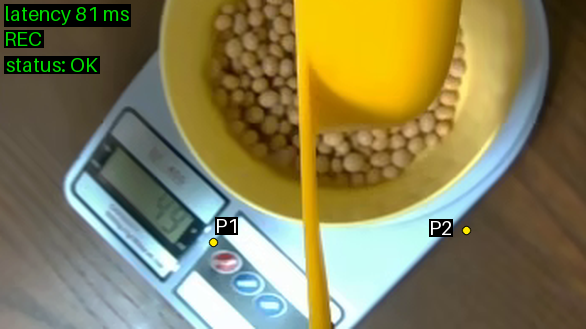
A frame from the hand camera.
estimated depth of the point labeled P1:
25.7 centimetres
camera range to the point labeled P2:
25.1 centimetres
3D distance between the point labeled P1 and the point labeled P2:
11.8 centimetres
